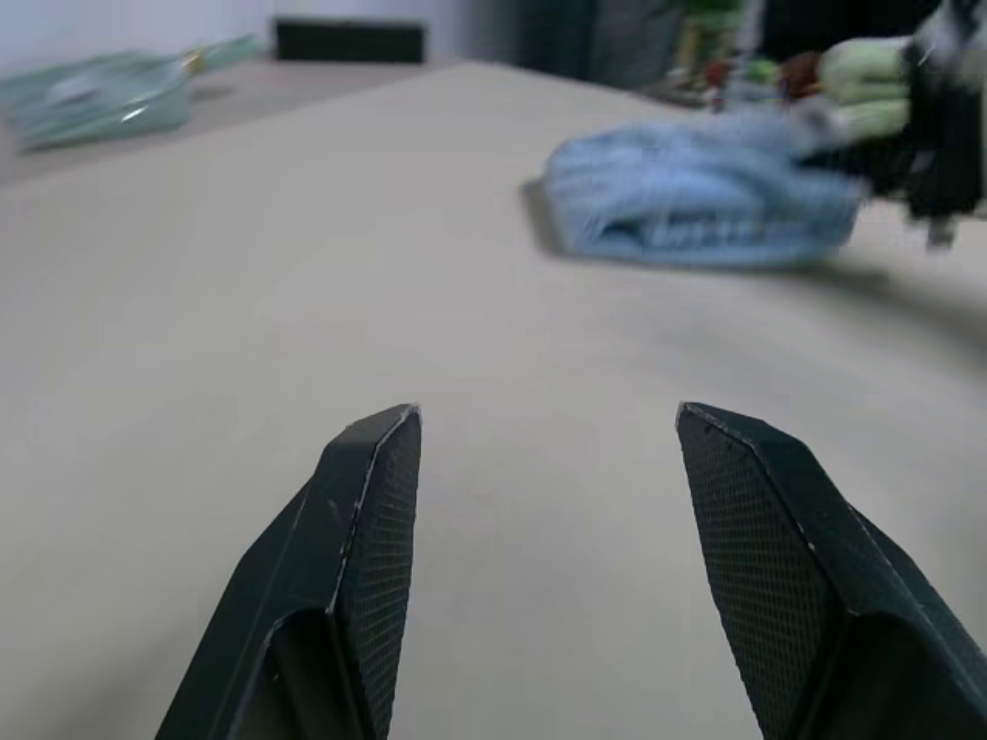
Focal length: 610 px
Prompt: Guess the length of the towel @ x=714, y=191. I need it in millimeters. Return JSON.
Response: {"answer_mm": 171}

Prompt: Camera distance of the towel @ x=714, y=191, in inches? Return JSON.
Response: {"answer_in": 13.6}

